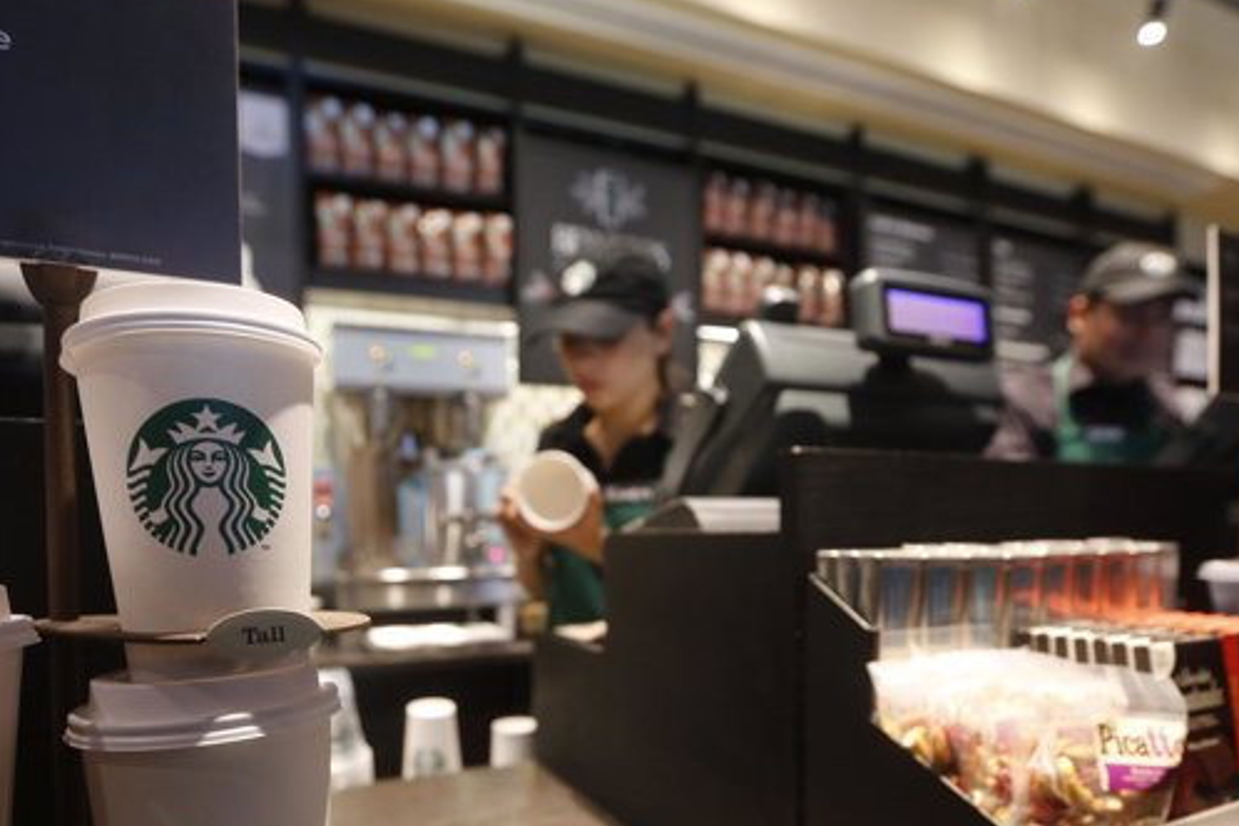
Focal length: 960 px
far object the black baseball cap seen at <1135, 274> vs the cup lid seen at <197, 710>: The black baseball cap
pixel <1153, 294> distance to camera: 150.8 cm
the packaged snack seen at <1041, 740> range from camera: 44.9 cm
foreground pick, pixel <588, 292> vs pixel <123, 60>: Pixel <123, 60>
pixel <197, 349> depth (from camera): 38.0 cm
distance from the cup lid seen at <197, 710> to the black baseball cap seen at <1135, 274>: 170.7 cm
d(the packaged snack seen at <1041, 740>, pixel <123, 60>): 51.0 cm
